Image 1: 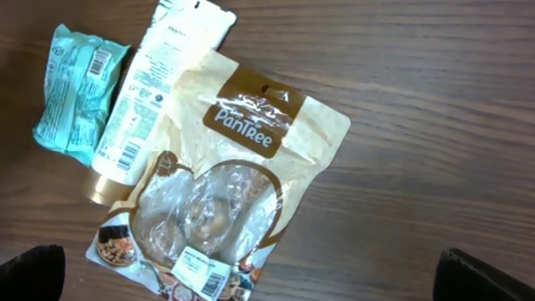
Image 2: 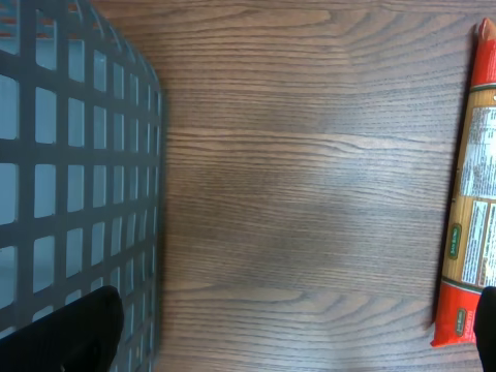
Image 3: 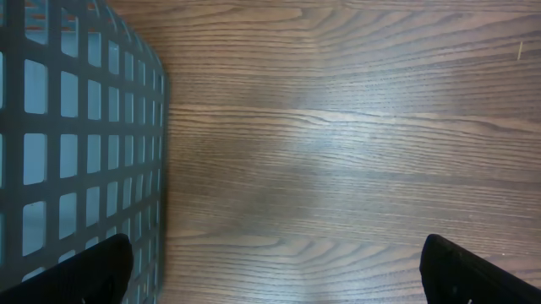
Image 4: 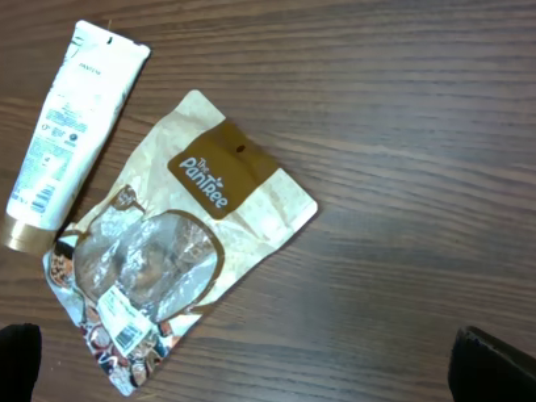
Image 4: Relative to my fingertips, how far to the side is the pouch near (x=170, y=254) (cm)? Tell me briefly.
Estimate: 6.0 centimetres left.

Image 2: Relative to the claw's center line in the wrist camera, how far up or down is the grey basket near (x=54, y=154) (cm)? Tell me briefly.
Target offset 0.7 centimetres up.

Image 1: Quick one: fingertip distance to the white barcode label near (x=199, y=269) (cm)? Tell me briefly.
About 26.4 centimetres from the white barcode label near (x=199, y=269).

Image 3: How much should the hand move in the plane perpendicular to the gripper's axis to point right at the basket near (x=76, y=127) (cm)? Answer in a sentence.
Jog 13.2 centimetres left and 0.7 centimetres up.

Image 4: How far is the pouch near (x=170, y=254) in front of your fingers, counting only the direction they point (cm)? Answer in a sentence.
It's 22.3 centimetres.

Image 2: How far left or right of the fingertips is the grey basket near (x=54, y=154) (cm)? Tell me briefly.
Maybe 13.2 centimetres left.

